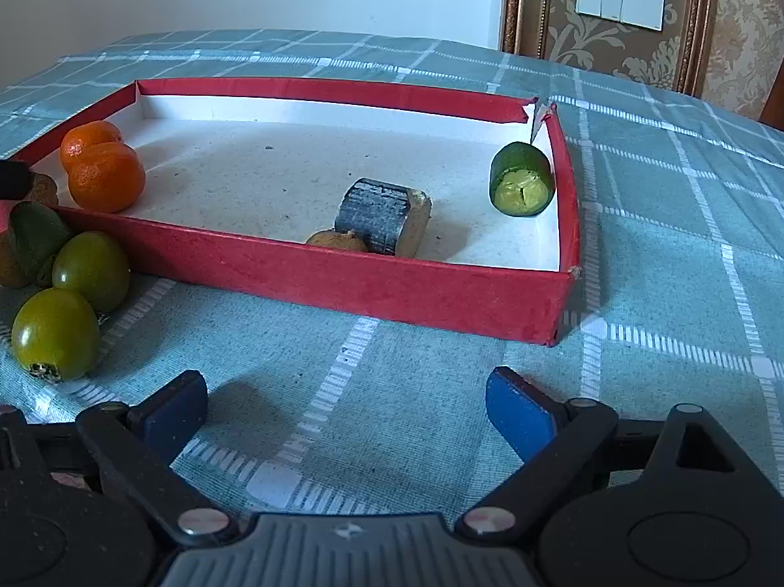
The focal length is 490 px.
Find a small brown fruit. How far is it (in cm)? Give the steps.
Location: (336, 239)
Opposite edges: (310, 236), (365, 244)
Apparent span = sqrt((365 - 310)^2 + (244 - 236)^2) = 56 px
Actual span ≈ 2.1 cm
Depth = focal length * actual span / apparent span = 490 * 2.1 / 56 = 18.4 cm
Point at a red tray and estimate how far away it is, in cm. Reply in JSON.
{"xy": [286, 276], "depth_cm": 18.2}
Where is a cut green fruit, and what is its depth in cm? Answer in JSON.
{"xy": [521, 179], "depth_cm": 22.7}
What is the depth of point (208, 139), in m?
0.326
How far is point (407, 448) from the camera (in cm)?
14.2
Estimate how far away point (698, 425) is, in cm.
7.2
